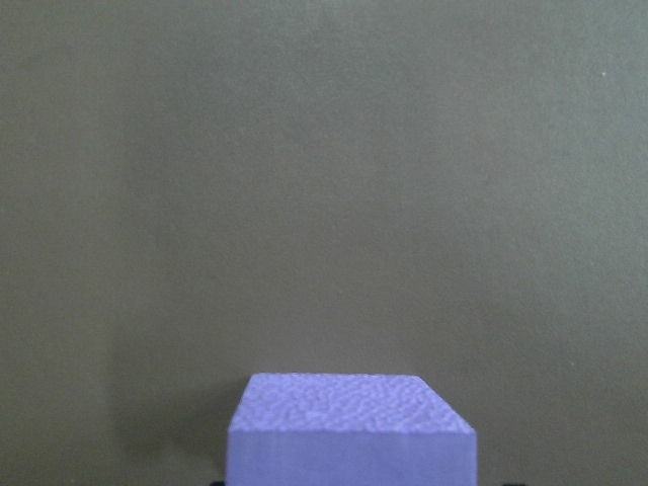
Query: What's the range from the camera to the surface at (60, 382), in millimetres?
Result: Roughly 170 millimetres.
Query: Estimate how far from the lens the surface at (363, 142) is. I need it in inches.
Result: I'd say 7.2 inches.
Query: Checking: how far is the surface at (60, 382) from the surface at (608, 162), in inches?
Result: It comes to 8.9 inches.
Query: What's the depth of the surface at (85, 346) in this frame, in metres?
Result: Approximately 0.171 metres.
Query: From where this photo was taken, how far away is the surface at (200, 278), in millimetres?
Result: The surface at (200, 278) sits about 175 millimetres away.
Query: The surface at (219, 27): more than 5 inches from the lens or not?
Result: yes
